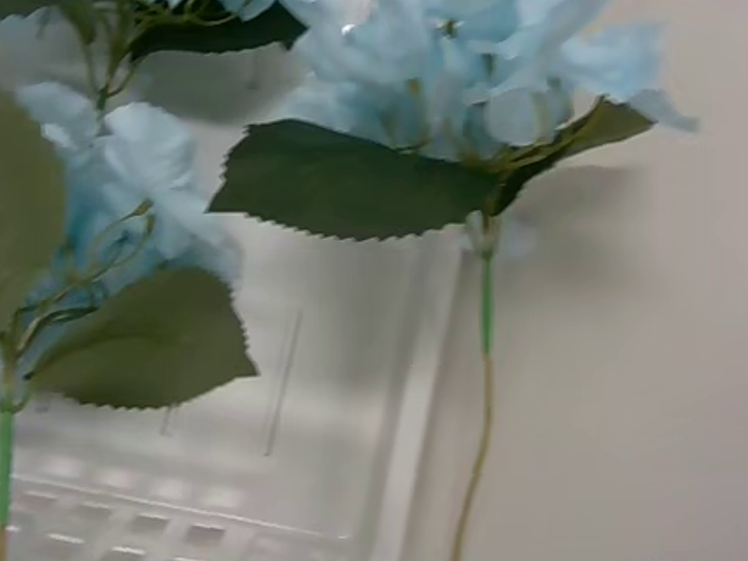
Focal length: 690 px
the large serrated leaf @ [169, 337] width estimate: 9.1 cm.
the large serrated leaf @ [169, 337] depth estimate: 31.6 cm.
